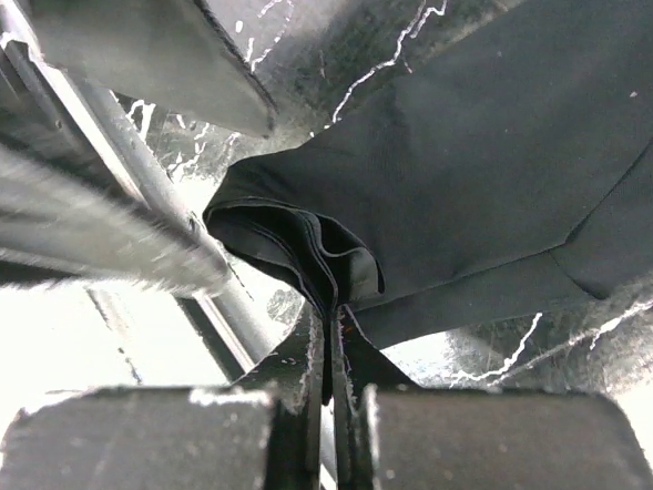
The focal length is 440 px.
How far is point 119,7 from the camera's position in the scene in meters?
0.122

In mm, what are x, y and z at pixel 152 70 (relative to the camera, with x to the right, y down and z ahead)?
(-54, -54, 136)

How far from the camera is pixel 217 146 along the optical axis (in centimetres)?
20.5

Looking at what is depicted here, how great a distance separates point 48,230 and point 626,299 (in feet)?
0.521

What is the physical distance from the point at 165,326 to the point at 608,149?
22.1 centimetres

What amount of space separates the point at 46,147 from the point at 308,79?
0.383 ft

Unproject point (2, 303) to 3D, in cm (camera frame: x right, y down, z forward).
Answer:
(-24.8, 4.5, 33.2)

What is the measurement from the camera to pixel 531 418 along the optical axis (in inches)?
1.28

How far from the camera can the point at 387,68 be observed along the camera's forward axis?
0.159 metres

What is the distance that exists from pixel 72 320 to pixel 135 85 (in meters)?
0.204

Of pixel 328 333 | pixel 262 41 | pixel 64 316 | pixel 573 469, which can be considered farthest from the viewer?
pixel 64 316

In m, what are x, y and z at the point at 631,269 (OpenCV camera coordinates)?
(0.093, 0.008, 0.129)

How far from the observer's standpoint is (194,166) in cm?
21.5

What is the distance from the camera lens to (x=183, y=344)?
238mm

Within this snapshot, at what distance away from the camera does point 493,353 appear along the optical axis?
0.156 m

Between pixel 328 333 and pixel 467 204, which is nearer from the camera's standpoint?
pixel 328 333

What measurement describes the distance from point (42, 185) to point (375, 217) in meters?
0.103

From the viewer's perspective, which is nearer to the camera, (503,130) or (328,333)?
(328,333)

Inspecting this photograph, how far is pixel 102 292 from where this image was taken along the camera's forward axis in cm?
26.5

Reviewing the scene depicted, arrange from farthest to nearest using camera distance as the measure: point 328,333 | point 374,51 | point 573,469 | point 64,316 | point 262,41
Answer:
point 64,316 → point 262,41 → point 374,51 → point 328,333 → point 573,469

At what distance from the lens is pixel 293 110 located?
0.181 metres

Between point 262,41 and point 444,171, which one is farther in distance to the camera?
point 262,41

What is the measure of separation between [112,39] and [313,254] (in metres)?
0.087
